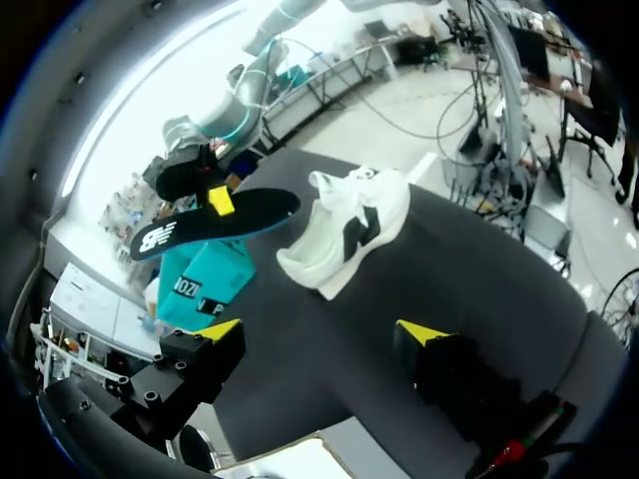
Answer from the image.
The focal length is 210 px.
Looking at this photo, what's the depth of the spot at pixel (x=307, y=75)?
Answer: That's 2244 mm.
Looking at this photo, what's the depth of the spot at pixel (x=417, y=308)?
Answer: That's 282 mm.
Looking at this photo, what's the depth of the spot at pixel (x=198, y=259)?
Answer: That's 415 mm.
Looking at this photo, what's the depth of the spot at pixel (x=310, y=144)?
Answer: That's 2630 mm.
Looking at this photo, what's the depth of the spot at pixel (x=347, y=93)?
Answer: That's 3044 mm.
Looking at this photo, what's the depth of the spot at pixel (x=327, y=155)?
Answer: That's 2232 mm.
